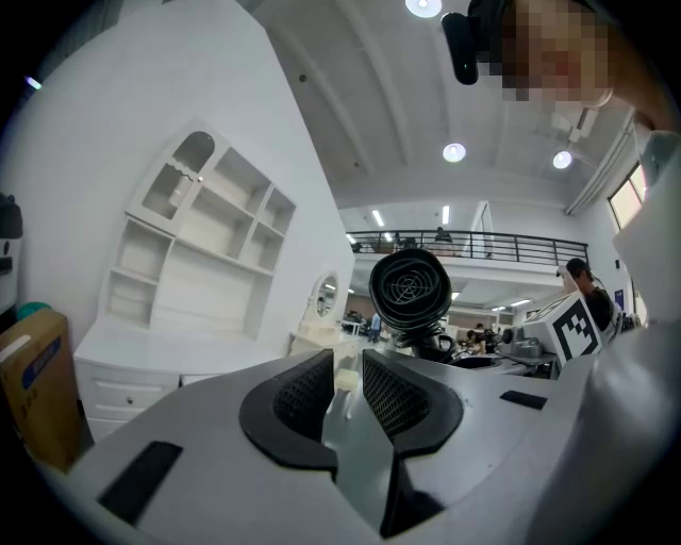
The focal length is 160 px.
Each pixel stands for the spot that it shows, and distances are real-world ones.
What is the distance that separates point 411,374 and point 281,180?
1708 mm

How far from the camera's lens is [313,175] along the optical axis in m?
1.728

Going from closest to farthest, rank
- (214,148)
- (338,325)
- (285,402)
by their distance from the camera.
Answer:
(285,402), (214,148), (338,325)

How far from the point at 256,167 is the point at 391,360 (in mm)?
1293

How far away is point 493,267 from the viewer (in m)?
2.947

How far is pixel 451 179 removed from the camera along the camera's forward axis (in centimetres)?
406.6

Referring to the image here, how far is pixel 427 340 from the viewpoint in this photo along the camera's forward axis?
0.162 m

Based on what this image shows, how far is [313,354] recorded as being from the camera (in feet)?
0.319

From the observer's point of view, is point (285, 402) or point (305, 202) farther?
point (305, 202)

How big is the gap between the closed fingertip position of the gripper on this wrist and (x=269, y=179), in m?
1.290

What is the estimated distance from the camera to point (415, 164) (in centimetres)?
427.7

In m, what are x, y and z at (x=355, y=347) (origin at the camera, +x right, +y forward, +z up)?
(0.166, 2.114, -1.046)

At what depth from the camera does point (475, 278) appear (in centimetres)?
320.3

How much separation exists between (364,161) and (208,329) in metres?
5.688

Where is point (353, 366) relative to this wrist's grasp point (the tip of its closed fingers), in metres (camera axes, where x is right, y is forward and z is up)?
(0.132, 1.993, -1.293)

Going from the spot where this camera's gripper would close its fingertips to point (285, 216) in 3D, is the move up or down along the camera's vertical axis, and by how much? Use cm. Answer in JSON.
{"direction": "up", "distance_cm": 53.8}

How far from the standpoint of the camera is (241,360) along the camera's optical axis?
691 mm

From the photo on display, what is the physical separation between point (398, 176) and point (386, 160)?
653 mm

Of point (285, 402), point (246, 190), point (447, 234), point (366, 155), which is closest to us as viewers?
point (285, 402)

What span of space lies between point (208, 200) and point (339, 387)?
6.275 feet

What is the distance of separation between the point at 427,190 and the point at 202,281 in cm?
572.0

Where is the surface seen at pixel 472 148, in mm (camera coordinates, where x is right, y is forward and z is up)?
(3610, 3111, 3473)

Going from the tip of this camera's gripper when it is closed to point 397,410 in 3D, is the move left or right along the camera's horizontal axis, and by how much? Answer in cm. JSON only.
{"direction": "right", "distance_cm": 2.0}

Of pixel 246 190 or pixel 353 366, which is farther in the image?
pixel 353 366

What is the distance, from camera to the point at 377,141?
12.899 ft

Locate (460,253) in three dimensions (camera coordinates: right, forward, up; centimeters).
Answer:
(319.7, 387.1, 50.7)
